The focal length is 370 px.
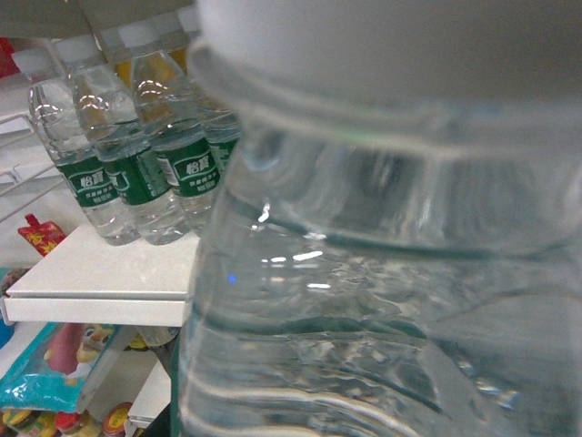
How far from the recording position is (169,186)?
0.41m

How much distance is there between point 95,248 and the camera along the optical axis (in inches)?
18.28

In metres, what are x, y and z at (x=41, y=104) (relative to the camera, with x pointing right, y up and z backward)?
(-0.260, 0.126, -0.363)

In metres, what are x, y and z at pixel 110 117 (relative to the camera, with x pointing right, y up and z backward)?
(-0.185, 0.109, -0.353)

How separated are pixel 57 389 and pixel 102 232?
0.984 ft

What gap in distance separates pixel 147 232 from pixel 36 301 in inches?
5.72

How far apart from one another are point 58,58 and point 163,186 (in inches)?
6.26

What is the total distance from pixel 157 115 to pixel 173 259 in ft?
0.51

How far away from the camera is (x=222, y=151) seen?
33.4cm

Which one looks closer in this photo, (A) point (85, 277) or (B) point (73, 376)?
(A) point (85, 277)

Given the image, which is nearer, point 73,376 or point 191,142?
point 191,142

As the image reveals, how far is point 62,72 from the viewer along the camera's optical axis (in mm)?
364

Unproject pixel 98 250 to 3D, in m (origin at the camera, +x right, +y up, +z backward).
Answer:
(-0.255, -0.028, -0.460)

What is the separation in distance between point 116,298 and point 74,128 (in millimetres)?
183

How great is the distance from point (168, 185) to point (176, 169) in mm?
50

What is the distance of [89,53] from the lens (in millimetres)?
332

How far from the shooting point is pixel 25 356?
649mm

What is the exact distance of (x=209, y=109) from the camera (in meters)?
0.33

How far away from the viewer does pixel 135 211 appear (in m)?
0.41

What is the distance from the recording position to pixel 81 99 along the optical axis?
0.35m
